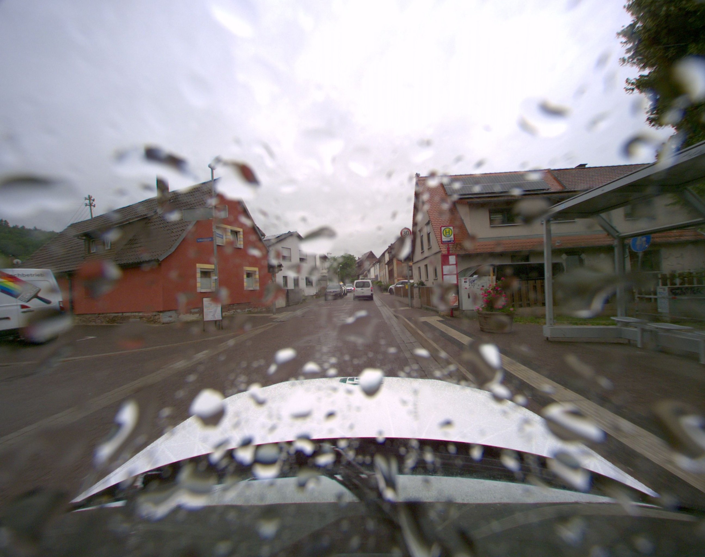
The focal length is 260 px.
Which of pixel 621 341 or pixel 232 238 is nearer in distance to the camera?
pixel 621 341

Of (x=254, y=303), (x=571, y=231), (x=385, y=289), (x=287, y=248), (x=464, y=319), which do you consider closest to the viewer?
(x=464, y=319)

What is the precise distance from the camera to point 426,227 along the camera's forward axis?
17.1m

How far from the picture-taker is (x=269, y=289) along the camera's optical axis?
1792cm

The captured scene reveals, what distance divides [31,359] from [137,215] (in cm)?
1273

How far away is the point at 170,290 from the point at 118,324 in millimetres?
3579

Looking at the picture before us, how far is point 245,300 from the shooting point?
52.0ft

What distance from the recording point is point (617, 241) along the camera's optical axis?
202 inches

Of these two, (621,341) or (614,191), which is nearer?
(614,191)

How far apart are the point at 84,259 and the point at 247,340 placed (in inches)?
575

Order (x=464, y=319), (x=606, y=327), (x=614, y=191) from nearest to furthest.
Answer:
(x=614, y=191) → (x=606, y=327) → (x=464, y=319)

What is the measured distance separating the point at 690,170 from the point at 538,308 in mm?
6440

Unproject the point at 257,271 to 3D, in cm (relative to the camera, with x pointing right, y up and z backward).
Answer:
(-647, 35, -1703)

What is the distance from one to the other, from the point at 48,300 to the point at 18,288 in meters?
0.76

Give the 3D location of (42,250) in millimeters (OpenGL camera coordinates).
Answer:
(-24758, 2052, -20761)

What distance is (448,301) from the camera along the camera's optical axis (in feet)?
28.9

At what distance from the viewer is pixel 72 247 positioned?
1788cm

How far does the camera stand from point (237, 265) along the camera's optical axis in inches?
605

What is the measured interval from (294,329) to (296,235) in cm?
2296

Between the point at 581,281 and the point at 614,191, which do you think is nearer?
the point at 614,191

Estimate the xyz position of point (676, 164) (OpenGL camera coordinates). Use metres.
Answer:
(3.83, 1.34, -3.17)

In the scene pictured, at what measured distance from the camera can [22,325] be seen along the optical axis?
8.18m

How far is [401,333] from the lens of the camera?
7.62 m
